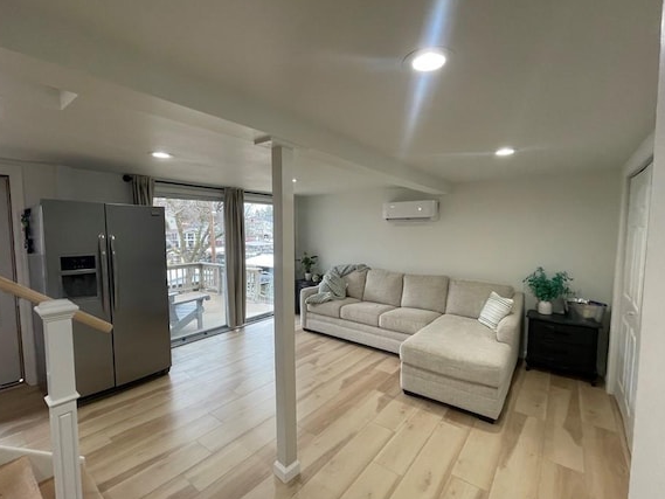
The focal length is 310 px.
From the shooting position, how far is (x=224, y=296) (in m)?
4.83

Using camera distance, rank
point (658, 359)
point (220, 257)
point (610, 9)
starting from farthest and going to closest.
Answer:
point (220, 257), point (610, 9), point (658, 359)

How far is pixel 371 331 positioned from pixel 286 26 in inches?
142

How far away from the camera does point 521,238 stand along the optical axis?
374 cm

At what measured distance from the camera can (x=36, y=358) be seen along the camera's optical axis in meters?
3.11

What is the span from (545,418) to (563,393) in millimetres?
578

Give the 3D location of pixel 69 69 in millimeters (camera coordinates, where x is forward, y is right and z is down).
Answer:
(1052, -863, -592)

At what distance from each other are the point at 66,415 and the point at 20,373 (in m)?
2.91

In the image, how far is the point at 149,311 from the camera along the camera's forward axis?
128 inches

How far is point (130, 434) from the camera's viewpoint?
2416 mm

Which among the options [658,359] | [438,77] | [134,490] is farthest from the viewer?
[134,490]

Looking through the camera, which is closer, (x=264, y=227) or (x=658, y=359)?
(x=658, y=359)

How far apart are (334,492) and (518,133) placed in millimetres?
2530

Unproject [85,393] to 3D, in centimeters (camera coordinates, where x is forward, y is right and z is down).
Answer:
(279, -216, 126)

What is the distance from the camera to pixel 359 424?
8.26ft

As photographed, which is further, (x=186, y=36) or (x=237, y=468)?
(x=237, y=468)

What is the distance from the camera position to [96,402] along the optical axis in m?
2.85

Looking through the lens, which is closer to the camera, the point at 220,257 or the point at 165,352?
the point at 165,352

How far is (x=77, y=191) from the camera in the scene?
10.8 feet

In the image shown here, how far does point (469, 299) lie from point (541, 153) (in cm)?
191

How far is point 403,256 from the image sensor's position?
4785 millimetres

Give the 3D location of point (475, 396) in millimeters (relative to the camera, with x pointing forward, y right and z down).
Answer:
(2549, 1178, 1213)

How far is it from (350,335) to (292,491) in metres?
2.45
